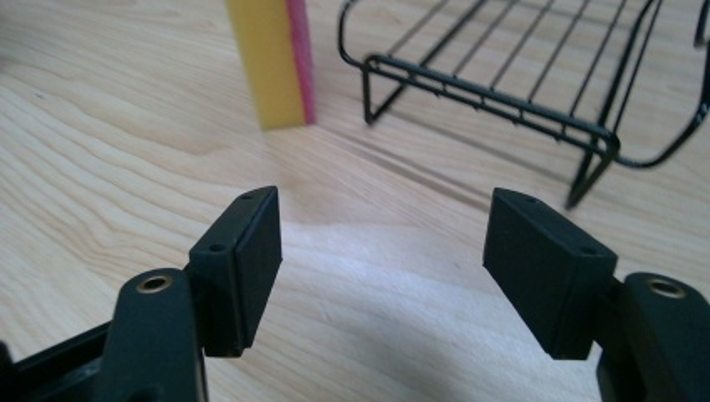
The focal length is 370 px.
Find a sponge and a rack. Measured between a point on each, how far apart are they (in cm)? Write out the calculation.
Sponge: pixel (270, 64), depth ~ 17.0 cm
Rack: pixel (518, 82), depth ~ 22.1 cm
Difference in the image plane ~ 13.9 cm
Depth difference = 22.1 - 17.0 = 5.1 cm
Distance = sqrt(difference in the image plane**2 + depth difference**2) = sqrt(13.9**2 + 5.1**2) = 14.8 cm
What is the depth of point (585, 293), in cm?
7.0
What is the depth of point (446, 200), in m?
0.170
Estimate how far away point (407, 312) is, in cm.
14.0
